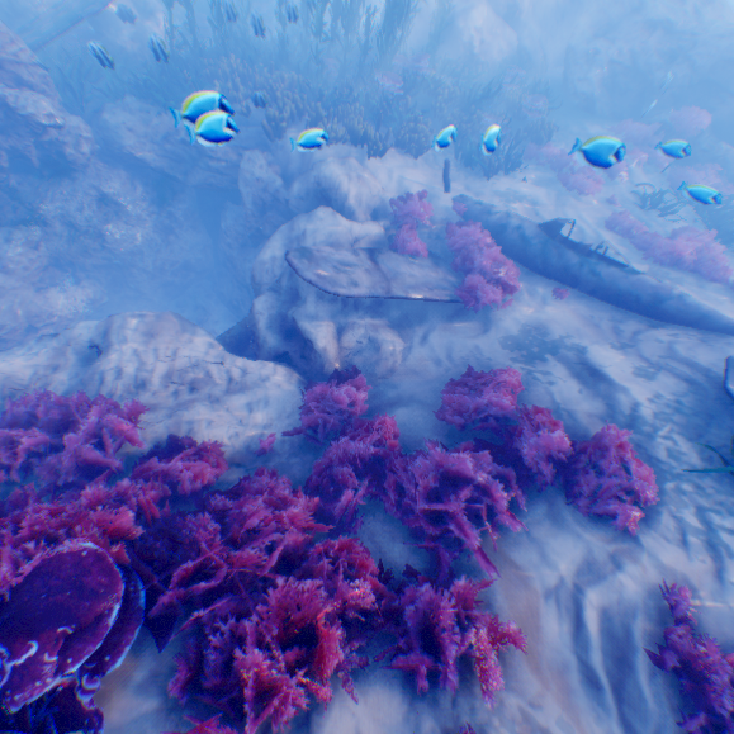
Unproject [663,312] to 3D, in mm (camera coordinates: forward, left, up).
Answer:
(8404, -6223, 1148)

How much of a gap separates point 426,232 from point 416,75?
7.72m

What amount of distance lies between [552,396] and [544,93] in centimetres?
1625

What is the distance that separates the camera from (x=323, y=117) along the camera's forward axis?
12.5 meters

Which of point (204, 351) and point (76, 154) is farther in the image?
point (76, 154)

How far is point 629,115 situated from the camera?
17504 mm

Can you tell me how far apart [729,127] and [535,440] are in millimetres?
19242

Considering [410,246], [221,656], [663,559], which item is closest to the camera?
[221,656]

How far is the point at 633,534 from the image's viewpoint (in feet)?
15.9

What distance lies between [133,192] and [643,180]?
18073 mm

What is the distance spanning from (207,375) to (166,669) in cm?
509

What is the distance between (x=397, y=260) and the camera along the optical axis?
371 inches

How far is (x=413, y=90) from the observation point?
14.4m

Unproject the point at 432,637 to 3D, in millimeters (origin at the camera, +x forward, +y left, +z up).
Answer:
(4027, -651, -2657)

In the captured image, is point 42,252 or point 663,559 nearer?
point 663,559

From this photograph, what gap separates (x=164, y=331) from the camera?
8.21 metres

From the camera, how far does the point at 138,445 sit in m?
5.69

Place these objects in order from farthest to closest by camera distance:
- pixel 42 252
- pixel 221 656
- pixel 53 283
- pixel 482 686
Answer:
pixel 53 283, pixel 42 252, pixel 482 686, pixel 221 656

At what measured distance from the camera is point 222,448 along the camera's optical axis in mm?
6542

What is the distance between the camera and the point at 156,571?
4.16 m

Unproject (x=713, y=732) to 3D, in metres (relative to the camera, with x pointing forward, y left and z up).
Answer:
(3.51, -2.99, -3.15)

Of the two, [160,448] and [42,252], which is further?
[42,252]

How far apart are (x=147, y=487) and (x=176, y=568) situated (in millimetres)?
1329
